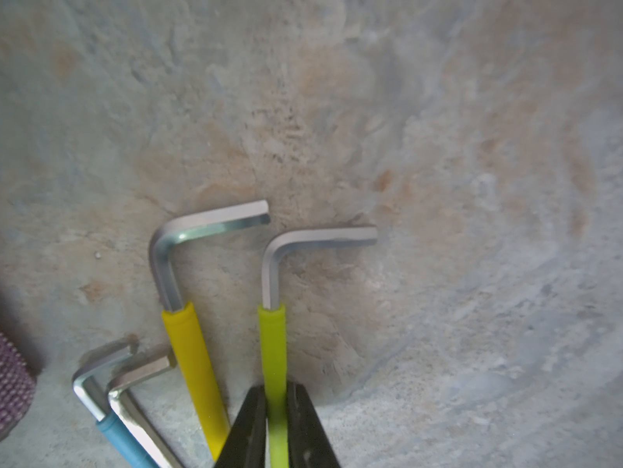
the lime-green hex key at (273, 344) distance from lens: 7.7 cm.
depth of the blue hex key at (117, 439): 8.5 cm.
pixel (456, 151) depth (from camera): 7.0 cm.
distance from camera to the yellow hex key at (190, 356): 7.5 cm.
viewer distance to pixel (55, 278): 7.0 cm.
